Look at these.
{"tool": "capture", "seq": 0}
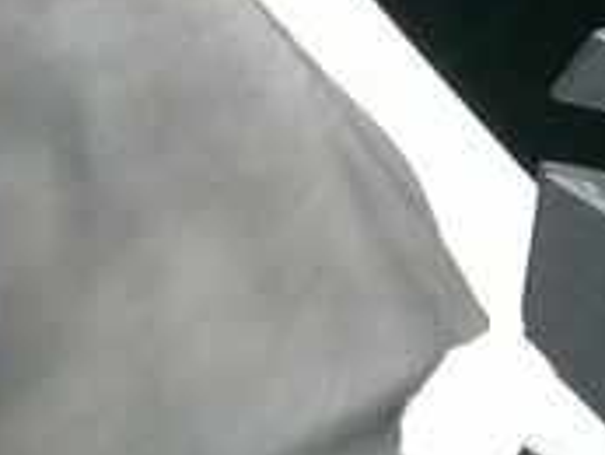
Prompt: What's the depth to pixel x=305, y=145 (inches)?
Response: around 8.8 inches

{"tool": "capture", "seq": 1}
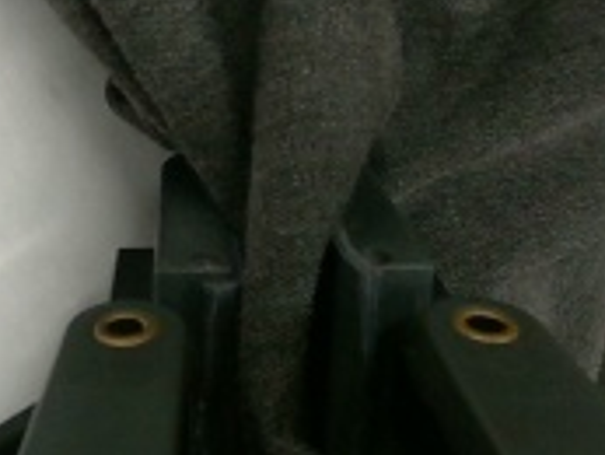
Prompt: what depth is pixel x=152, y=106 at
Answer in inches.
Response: around 3.5 inches

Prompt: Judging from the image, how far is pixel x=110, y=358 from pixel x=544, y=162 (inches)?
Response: around 2.9 inches

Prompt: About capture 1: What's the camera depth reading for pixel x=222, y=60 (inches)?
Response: around 3.5 inches

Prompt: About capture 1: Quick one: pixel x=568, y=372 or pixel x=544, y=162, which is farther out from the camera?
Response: pixel x=544, y=162

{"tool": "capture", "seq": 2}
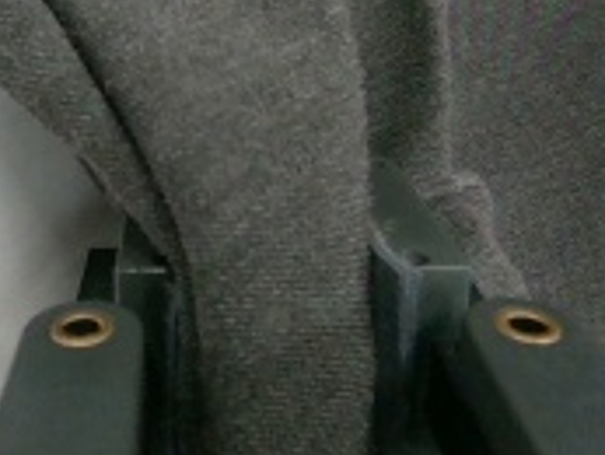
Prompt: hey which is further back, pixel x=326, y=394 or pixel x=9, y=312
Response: pixel x=9, y=312

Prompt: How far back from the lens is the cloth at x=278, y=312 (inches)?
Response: around 3.1 inches

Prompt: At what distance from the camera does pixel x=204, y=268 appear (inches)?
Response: around 3.1 inches

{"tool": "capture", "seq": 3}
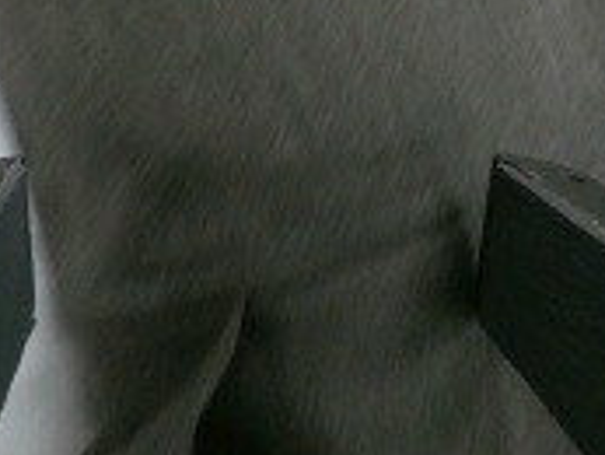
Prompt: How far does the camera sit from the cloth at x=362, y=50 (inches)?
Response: around 5.6 inches

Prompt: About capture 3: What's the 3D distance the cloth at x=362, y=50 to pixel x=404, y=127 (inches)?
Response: around 0.6 inches

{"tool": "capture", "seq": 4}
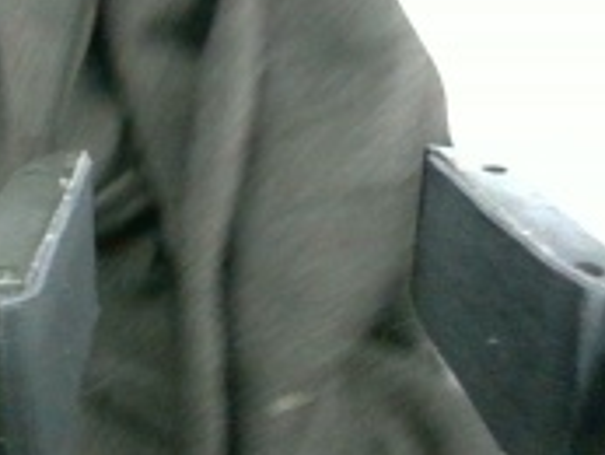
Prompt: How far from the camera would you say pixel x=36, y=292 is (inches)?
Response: around 2.9 inches

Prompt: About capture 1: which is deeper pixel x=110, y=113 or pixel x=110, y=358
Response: pixel x=110, y=113

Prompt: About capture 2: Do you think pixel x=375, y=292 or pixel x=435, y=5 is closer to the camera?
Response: pixel x=375, y=292

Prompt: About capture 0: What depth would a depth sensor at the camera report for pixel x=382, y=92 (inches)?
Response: around 18.0 inches

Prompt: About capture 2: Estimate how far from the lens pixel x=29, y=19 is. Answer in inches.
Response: around 3.0 inches

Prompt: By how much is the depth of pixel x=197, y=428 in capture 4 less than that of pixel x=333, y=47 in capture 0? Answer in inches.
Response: 12.1 inches

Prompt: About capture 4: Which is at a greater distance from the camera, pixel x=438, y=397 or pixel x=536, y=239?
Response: pixel x=438, y=397

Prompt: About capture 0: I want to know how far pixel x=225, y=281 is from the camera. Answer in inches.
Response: around 7.6 inches

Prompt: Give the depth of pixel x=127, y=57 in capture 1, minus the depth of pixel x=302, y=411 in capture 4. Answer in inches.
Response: -2.1 inches

